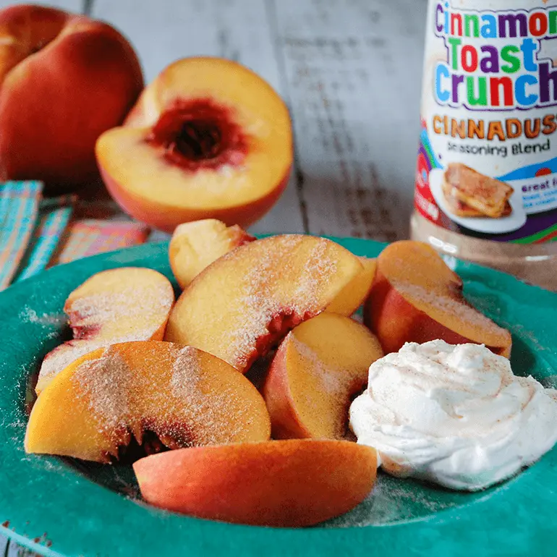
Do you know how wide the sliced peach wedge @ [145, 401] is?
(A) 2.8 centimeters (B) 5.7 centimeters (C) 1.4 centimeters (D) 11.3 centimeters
A
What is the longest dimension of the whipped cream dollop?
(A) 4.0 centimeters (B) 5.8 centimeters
B
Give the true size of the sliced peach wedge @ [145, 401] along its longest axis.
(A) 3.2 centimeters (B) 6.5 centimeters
B
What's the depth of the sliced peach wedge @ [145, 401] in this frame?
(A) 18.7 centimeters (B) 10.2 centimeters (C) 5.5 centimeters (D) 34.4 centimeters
D
